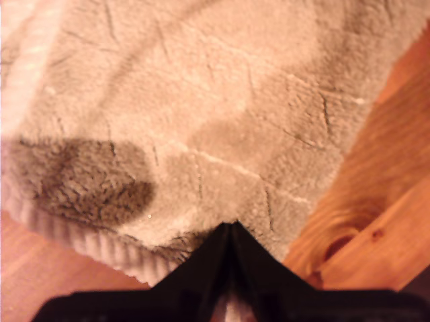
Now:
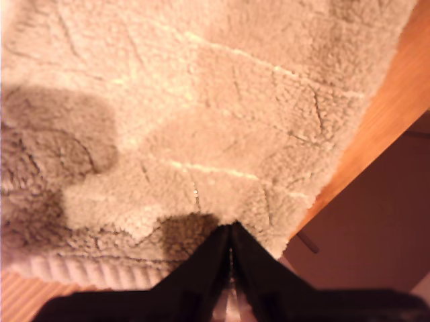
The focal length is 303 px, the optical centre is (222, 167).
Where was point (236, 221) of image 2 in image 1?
moved
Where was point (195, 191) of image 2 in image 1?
moved
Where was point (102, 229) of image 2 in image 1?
hidden
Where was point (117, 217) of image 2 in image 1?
hidden
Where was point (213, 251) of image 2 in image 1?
on the gripper
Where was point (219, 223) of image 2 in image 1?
moved
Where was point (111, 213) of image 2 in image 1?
hidden
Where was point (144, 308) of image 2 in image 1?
on the gripper
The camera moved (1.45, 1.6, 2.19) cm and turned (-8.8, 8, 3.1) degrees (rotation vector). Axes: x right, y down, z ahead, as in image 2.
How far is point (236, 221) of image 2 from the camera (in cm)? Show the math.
Same point in image 1: it moved, so can't triangulate
Estimated depth ≈ 12.6 cm
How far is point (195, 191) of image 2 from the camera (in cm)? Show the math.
Same point in image 1: it moved, so can't triangulate
Estimated depth ≈ 11.7 cm
